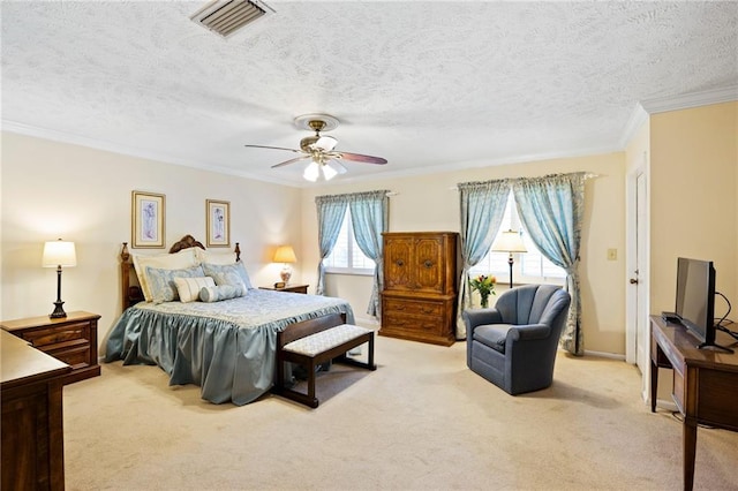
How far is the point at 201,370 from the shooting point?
3.14 metres

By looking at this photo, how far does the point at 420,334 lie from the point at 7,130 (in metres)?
4.84

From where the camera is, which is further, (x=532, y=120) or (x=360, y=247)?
(x=360, y=247)

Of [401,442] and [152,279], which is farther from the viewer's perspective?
[152,279]

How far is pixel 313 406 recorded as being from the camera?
2.83 meters

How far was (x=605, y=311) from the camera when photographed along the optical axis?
411 centimetres

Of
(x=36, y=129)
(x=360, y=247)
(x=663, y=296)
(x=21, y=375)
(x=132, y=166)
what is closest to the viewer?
(x=21, y=375)

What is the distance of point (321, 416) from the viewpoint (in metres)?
2.71

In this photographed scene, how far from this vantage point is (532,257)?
4570 millimetres

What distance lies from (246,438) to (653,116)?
12.6 feet

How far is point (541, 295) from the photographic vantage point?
3605 millimetres

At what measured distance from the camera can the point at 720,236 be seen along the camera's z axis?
260 centimetres

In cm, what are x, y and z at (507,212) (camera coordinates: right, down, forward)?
(184, -43, 472)

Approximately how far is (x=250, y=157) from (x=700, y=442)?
492 cm

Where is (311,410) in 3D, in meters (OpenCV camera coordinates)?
(-0.45, 1.30, 2.80)

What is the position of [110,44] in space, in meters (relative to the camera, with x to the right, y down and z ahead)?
(-1.43, -1.11, 1.97)

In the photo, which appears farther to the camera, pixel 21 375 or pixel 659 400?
pixel 659 400

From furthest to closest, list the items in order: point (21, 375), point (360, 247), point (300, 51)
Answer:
point (360, 247) → point (300, 51) → point (21, 375)

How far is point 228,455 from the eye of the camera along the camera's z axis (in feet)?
7.27

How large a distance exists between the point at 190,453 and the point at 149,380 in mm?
1465

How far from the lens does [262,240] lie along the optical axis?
5.75 metres

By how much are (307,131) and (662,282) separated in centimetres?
328

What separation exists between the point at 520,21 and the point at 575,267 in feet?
10.6
